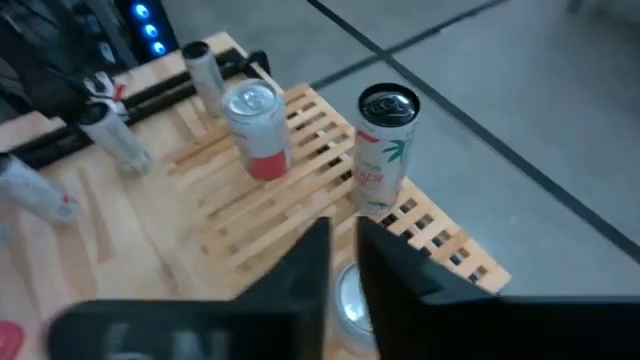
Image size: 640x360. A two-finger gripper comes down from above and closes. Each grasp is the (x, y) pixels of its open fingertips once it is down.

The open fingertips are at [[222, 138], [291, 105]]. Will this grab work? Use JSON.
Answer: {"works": true}

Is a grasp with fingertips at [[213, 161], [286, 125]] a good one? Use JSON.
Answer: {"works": false, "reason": "slips"}

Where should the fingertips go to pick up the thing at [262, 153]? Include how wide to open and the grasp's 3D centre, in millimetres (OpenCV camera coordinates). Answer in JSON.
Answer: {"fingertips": [[219, 130], [294, 110]], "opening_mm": 86, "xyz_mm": [-67, -64, 364]}

